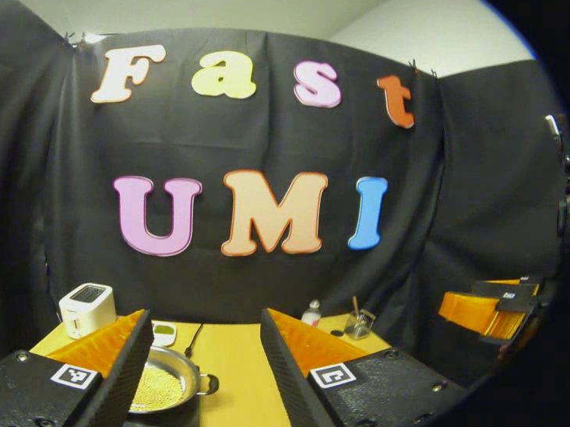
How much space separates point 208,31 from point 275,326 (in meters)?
1.112

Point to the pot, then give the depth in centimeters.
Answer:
[167, 384], 40.3 centimeters

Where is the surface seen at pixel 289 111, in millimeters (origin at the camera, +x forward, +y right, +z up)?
(811, 35, 399)

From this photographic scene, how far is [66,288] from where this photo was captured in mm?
634

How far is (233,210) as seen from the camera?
0.780 m

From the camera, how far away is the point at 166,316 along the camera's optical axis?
773 millimetres

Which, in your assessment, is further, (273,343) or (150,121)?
(150,121)

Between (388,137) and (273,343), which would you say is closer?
(273,343)

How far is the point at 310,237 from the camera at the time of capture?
874mm

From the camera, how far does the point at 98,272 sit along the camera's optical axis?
68.8 cm

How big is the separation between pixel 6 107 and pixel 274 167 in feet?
3.235

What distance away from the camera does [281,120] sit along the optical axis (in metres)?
0.806

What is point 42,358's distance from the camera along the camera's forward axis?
0.045 metres

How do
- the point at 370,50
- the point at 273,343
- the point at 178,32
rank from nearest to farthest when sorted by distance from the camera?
the point at 273,343 → the point at 178,32 → the point at 370,50

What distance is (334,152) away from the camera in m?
0.867

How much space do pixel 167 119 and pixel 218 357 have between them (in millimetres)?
897

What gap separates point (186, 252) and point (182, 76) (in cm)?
71.6

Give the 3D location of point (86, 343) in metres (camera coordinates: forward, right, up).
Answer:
(0.076, -0.088, -0.077)
